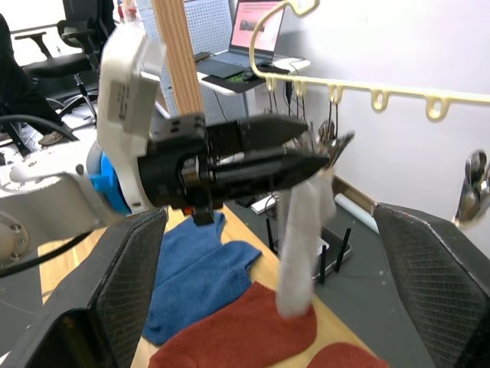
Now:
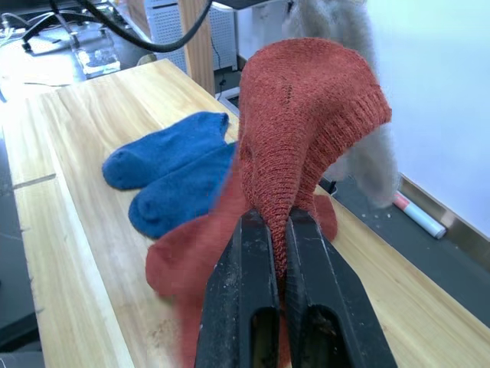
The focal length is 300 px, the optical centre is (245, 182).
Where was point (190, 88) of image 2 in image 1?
hidden
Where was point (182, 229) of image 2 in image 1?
[180, 337]
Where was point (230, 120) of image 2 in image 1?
[226, 218]
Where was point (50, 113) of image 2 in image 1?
hidden
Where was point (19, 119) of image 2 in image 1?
hidden
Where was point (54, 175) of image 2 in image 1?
hidden
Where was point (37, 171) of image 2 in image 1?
[61, 278]
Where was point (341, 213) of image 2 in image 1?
[322, 312]
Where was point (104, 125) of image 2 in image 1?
hidden
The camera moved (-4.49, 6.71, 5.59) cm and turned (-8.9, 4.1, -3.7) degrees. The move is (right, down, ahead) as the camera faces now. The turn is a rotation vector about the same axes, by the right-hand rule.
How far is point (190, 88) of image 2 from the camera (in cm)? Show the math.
In image 1: hidden, so can't triangulate
Estimated depth ≈ 49.5 cm
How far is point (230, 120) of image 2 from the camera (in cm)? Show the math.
In image 1: (226, 218)
Lens distortion: small
Corrected for the turn = (226, 218) rotated by (8.9, -4.1, 3.7) degrees = (204, 169)
Parallax in y = 169 − 120 = 49 px
Pixels from centre = 169 − 182 = -13 px
Depth = (focal length × move down − pixels from centre × move ahead) ÷ parallax = (300 × 6.71 − (-13) × 5.59) ÷ 49 = (2013 − (-72.67)) ÷ 49 = 2085.67 ÷ 49 = 42.6 cm
